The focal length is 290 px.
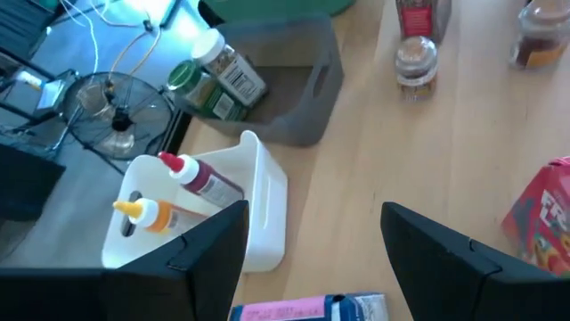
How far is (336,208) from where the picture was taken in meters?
0.308

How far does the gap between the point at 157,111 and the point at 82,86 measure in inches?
14.50

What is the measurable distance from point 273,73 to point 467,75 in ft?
0.823

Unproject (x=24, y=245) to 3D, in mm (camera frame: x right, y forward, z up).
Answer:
(-1960, 2126, -613)

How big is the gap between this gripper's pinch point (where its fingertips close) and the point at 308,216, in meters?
0.213

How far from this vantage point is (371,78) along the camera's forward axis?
0.354 m

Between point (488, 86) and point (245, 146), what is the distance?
257mm

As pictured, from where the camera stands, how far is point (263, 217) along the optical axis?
0.893 ft

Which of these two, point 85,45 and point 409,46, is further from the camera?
point 85,45

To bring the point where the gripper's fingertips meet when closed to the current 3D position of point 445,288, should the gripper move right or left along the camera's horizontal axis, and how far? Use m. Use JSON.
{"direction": "right", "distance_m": 0.028}

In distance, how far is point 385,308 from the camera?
0.237 metres

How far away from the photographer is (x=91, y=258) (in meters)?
1.739

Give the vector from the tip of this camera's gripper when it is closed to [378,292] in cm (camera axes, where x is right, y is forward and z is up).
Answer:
(7.1, 14.9, -9.7)

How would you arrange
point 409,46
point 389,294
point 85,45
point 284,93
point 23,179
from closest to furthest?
1. point 389,294
2. point 409,46
3. point 284,93
4. point 23,179
5. point 85,45

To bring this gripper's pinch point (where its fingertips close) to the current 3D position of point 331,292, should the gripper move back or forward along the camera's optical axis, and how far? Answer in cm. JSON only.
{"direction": "forward", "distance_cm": 16.6}

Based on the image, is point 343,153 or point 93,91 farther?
point 93,91

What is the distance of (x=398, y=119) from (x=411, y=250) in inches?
10.18

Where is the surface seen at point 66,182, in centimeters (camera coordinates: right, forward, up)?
(-174.2, 224.6, -15.0)

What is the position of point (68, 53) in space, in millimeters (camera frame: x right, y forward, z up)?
(-2597, 3373, 1303)

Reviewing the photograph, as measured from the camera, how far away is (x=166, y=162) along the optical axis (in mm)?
277

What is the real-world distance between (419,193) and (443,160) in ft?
0.132

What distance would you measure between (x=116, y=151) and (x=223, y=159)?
1.643 meters

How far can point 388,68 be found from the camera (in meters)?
0.350

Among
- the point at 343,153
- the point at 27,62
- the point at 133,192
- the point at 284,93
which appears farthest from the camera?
the point at 27,62

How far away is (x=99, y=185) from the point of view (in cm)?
202.5

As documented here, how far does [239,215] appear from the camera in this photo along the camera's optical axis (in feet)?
0.302
